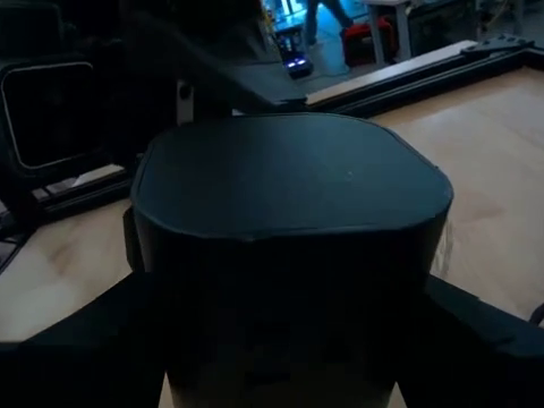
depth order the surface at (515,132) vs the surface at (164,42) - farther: surface at (515,132)
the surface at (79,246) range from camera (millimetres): 449
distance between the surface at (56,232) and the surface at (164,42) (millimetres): 474
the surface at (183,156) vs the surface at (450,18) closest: surface at (183,156)
